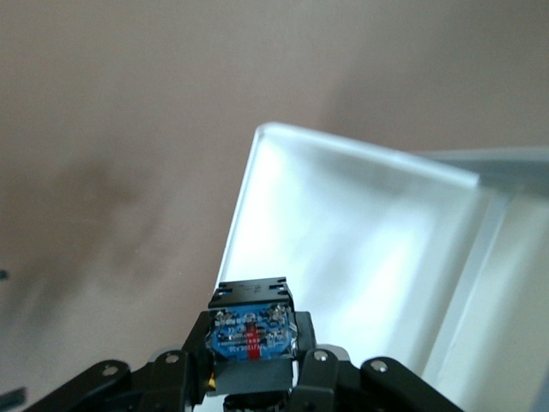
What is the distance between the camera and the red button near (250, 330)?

134 mm

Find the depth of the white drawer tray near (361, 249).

293 mm

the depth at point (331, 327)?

311 mm

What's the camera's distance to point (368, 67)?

351 mm

